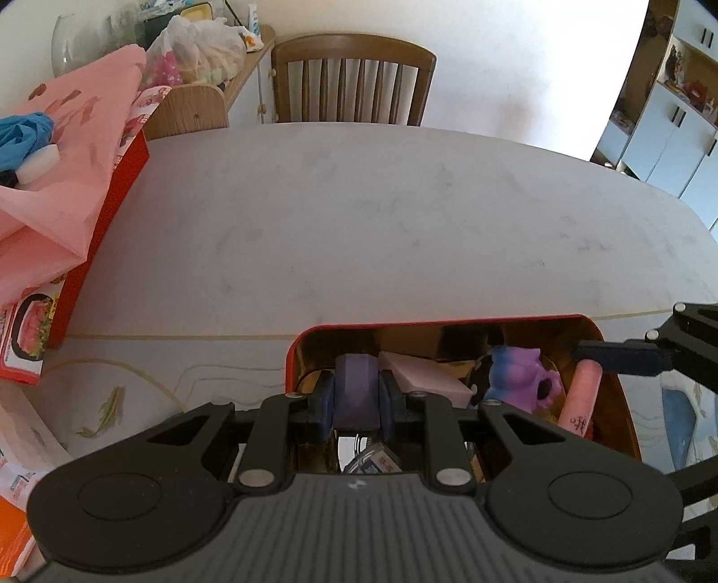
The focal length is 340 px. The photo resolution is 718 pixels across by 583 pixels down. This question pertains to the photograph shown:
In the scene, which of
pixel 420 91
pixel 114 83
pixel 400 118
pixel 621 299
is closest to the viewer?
pixel 114 83

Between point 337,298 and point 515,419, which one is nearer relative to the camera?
point 515,419

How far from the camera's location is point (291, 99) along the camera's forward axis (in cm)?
84.3

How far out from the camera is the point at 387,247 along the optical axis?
276 mm

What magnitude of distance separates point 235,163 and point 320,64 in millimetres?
672

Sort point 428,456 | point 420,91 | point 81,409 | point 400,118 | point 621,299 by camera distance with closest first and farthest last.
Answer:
1. point 428,456
2. point 81,409
3. point 621,299
4. point 420,91
5. point 400,118

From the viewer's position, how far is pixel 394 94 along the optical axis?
0.851 metres

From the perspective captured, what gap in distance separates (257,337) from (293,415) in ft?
0.426

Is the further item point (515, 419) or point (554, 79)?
point (554, 79)

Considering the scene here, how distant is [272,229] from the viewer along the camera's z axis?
27.9 centimetres

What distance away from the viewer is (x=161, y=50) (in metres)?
0.311

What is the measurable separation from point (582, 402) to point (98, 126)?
0.338 m

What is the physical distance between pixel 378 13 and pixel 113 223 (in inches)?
35.56

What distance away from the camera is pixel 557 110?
948mm

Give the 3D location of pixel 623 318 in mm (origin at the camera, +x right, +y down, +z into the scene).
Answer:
(262, 19, 252)

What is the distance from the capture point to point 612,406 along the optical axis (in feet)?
0.484

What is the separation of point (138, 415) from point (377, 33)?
104.7cm

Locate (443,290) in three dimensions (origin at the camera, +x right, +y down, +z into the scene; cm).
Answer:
(6.7, -0.6, 25.4)

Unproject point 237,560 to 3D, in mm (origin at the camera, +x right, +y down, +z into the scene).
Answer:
(-17, 37, 35)

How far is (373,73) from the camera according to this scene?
2.669 ft

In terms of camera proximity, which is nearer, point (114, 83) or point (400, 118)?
point (114, 83)

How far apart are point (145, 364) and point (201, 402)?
54 millimetres

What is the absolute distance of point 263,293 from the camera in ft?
0.791
